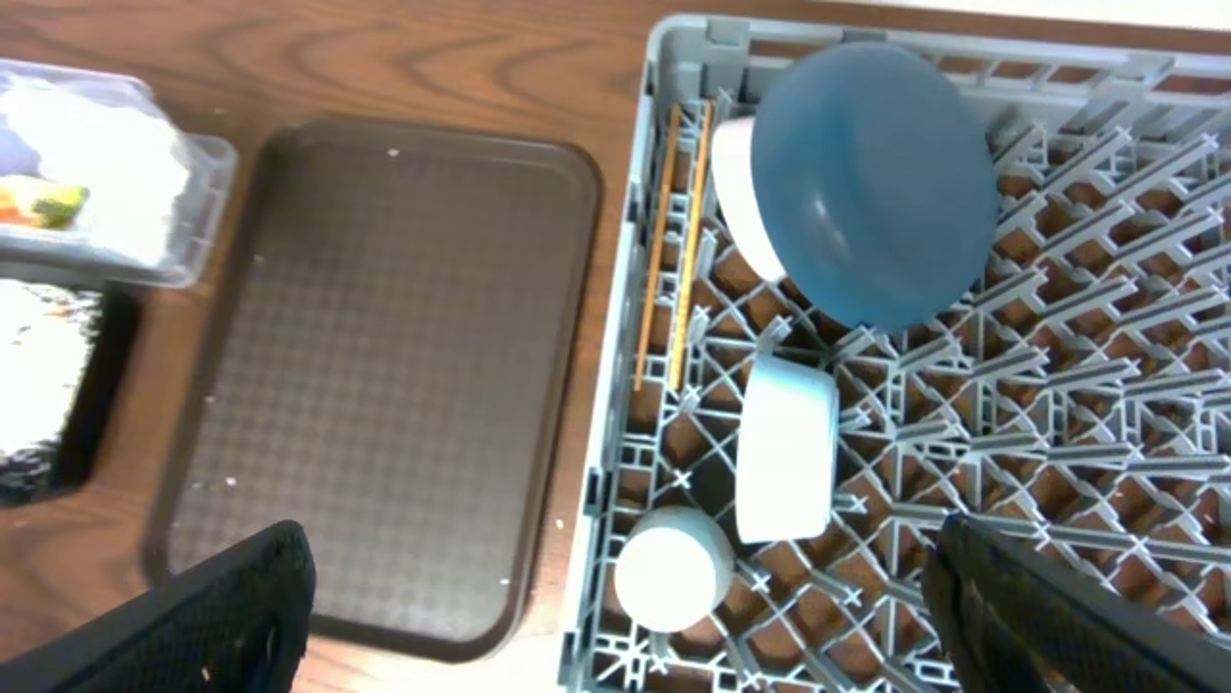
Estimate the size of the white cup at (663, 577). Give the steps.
True size ≈ 7.9 cm
Opposite edges: (627, 614), (717, 524)
Apparent size = √((717 − 627)² + (614 − 524)²) = 127 px
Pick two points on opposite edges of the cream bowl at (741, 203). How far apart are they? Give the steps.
True size ≈ 10.5 cm
Opposite edges: (727, 122), (760, 279)
Apparent size = √((760 − 727)² + (279 − 122)²) = 160 px
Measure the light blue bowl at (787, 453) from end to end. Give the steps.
True size ≈ 10.6 cm
Opposite edges: (783, 539), (792, 363)
Apparent size = √((792 − 783)² + (539 − 363)²) = 176 px
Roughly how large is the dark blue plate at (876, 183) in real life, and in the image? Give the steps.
True size ≈ 18.0 cm
Opposite edges: (836, 46), (915, 322)
Apparent size = √((915 − 836)² + (322 − 46)²) = 287 px
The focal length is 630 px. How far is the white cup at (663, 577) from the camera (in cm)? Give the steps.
Distance = focal length × true size ÷ apparent size = 630 × 7.9 ÷ 127 = 39.2 cm
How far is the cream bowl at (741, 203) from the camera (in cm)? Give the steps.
Distance = focal length × true size ÷ apparent size = 630 × 10.5 ÷ 160 = 41.3 cm
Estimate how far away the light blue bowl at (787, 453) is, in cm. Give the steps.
Distance = focal length × true size ÷ apparent size = 630 × 10.6 ÷ 176 = 37.9 cm
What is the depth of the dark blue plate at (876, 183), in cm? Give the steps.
Distance = focal length × true size ÷ apparent size = 630 × 18.0 ÷ 287 = 39.5 cm
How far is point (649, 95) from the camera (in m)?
0.439
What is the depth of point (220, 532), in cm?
47.9
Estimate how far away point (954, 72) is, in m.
0.456
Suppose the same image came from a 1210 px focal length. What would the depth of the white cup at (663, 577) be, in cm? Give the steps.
Distance = focal length × true size ÷ apparent size = 1210 × 7.9 ÷ 127 = 75.3 cm
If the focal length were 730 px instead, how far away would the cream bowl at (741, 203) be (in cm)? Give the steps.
Distance = focal length × true size ÷ apparent size = 730 × 10.5 ÷ 160 = 47.9 cm
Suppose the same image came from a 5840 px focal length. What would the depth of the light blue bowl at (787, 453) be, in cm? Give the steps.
Distance = focal length × true size ÷ apparent size = 5840 × 10.6 ÷ 176 = 351.7 cm
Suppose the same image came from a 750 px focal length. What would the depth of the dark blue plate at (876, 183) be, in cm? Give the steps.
Distance = focal length × true size ÷ apparent size = 750 × 18.0 ÷ 287 = 47.0 cm
